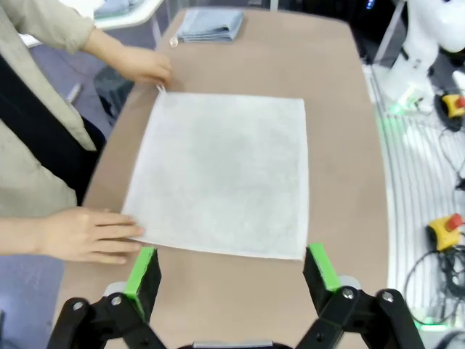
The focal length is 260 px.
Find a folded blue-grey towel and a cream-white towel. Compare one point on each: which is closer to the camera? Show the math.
Folded blue-grey towel: at (211, 24), depth ≈ 69.8 cm
Cream-white towel: at (226, 171), depth ≈ 49.8 cm
Compare the depths: 49.8 < 69.8
Closer to the camera: cream-white towel
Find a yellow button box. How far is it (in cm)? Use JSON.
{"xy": [443, 231], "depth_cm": 49.8}
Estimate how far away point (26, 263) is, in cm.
126.8
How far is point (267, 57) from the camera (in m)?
0.649
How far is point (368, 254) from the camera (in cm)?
41.8
